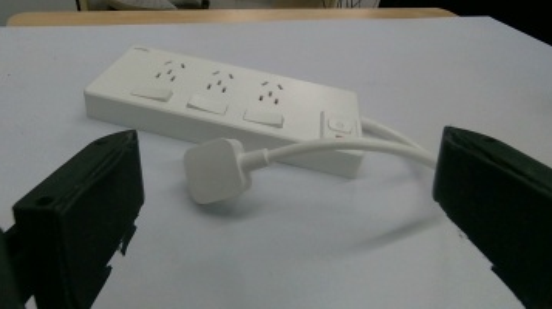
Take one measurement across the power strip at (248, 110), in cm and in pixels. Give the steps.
Physical span ~ 21.0 cm
Edge pixels: (97, 79), (360, 134)
Apparent span = sqrt((360 - 97)**2 + (134 - 79)**2) = 269 px
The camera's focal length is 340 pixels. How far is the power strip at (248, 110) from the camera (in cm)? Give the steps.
Distance from the camera = focal length * physical span / apparent span = 340 * 21.0 / 269 = 26.5 cm
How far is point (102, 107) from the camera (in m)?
0.254
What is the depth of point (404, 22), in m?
0.551
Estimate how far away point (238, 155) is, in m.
0.201
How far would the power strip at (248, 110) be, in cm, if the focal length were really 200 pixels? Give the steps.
Distance from the camera = focal length * physical span / apparent span = 200 * 21.0 / 269 = 15.6 cm
